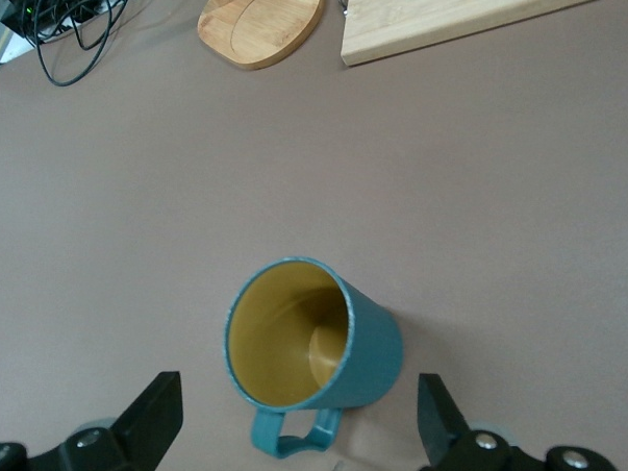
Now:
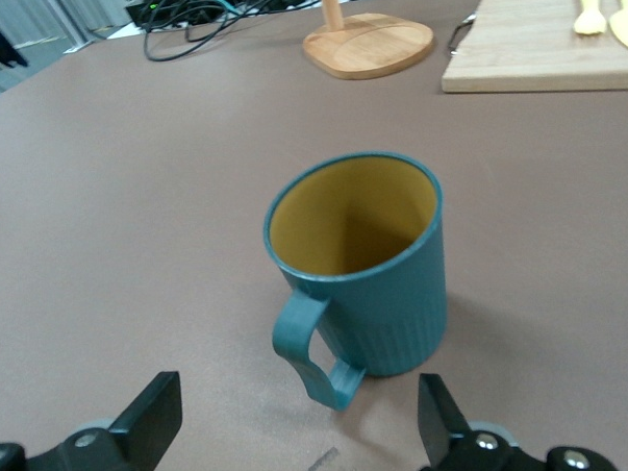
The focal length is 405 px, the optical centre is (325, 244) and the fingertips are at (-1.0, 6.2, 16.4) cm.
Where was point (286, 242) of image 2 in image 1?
[248, 362]
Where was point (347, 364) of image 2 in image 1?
[326, 409]
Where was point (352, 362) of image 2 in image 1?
[329, 406]
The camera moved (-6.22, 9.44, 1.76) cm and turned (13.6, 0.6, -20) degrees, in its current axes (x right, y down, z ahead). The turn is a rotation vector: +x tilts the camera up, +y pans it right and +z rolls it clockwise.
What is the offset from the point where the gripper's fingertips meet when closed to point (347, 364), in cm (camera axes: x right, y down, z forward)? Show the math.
Same point in image 1: (326, 409)
Lens distortion: small
Without the rotation = (326, 409) rotated by (-13.6, -0.6, 20) degrees = (239, 521)
Shift in y = 521 − 364 = 157 px
Pixels from centre = 521 − 244 = 277 px
Depth = (focal length × move down − pixels from centre × move ahead) / shift = (405 × 9.44 − 277 × 1.76) / 157 = (3823.2 − 487.52) / 157 = 3335.68 / 157 = 21.2 cm
Right of the camera = (x − centre x) × depth / focal length = (347 − 325) × 21.2 / 405 = 1.2 cm
Down from the camera = (y − centre y) × depth / focal length = (364 − 244) × 21.2 / 405 = 6.3 cm
From the fingertips = (right, down, depth) − fingertips = (1.2, 6.3, 21.2) − (-1.0, 6.2, 16.4) = (2.2, 0.1, 4.8) cm
If I closed now, would that point be between the fingertips? no
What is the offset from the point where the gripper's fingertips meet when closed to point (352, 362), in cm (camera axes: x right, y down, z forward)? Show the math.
Same point in image 1: (329, 406)
Lens distortion: small
Without the rotation = (329, 406) rotated by (-13.6, -0.6, 20) degrees = (244, 519)
Shift in y = 519 − 362 = 157 px
Pixels from centre = 519 − 244 = 275 px
Depth = (focal length × move down − pixels from centre × move ahead) / shift = (405 × 9.44 − 275 × 1.76) / 157 = (3823.2 − 484) / 157 = 3339.2 / 157 = 21.3 cm
Right of the camera = (x − centre x) × depth / focal length = (352 − 325) × 21.3 / 405 = 1.4 cm
Down from the camera = (y − centre y) × depth / focal length = (362 − 244) × 21.3 / 405 = 6.2 cm
From the fingertips = (right, down, depth) − fingertips = (1.4, 6.2, 21.3) − (-1.0, 6.2, 16.4) = (2.4, 0.0, 4.9) cm
If I closed now, would that point be between the fingertips? no
